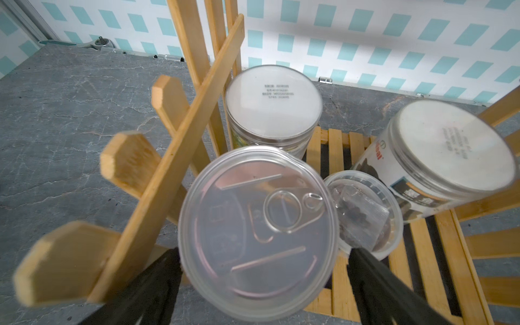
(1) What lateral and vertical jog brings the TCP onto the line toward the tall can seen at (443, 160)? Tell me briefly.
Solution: Approximately 13.4 cm to the right and 2.5 cm up.
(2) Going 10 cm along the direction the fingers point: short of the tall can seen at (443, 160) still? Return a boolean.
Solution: false
